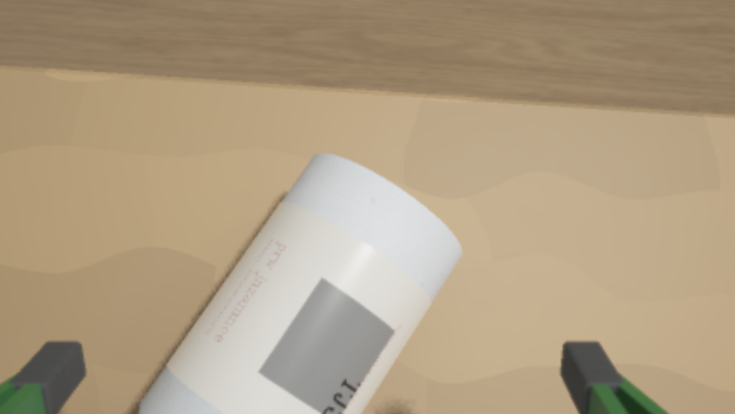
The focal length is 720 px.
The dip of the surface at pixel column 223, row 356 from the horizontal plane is 28 deg.
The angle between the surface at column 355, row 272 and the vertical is 82 deg.
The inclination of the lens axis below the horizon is 76 deg.
